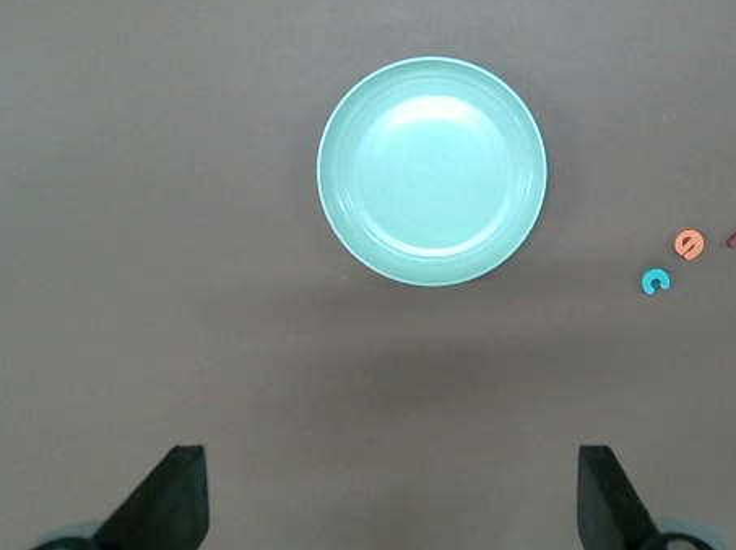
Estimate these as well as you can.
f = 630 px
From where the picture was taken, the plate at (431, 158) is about 56 cm away.
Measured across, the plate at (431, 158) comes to 20 cm.
